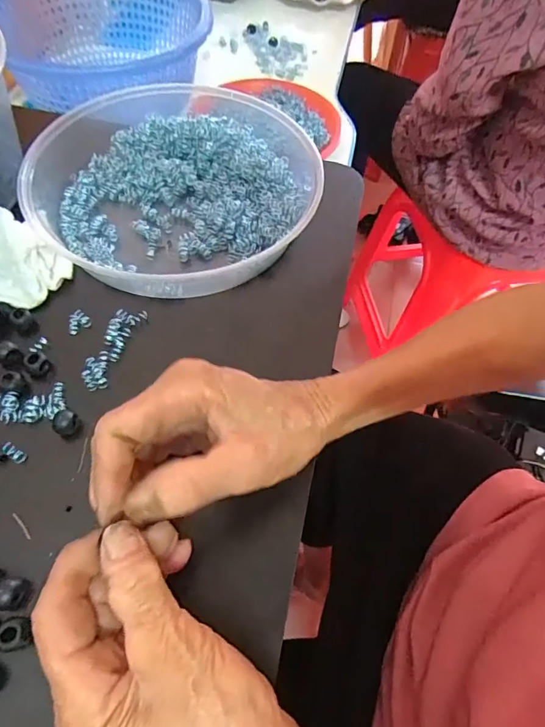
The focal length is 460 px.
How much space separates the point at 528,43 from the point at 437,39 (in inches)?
40.64

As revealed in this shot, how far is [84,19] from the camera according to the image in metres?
0.676

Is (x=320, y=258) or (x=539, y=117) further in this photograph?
(x=539, y=117)

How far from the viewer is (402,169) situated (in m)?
0.799

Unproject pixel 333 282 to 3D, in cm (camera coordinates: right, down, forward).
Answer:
(4.9, -6.6, 37.2)

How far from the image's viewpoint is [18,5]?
60.9 centimetres

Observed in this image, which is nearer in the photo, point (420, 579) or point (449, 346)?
point (449, 346)

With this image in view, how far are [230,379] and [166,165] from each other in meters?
0.258

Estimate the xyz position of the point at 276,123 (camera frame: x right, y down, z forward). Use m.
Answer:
(0.003, -0.212, 0.405)

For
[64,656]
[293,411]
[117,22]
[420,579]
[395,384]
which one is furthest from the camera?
[117,22]

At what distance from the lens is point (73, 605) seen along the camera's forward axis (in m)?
0.186

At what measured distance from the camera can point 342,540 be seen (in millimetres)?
587

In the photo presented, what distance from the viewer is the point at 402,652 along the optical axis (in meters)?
0.349

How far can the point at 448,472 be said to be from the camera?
2.004ft

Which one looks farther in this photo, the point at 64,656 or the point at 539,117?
the point at 539,117

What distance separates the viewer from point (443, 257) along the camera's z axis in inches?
33.99

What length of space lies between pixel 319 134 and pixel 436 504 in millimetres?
505

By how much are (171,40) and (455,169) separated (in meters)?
0.467

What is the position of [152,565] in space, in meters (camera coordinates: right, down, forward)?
(-0.048, 0.082, 0.186)

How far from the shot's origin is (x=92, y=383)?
301 millimetres

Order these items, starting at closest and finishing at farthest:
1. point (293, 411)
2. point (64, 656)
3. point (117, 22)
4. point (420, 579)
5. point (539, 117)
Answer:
point (64, 656) < point (293, 411) < point (420, 579) < point (539, 117) < point (117, 22)

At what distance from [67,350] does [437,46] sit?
57.02 inches
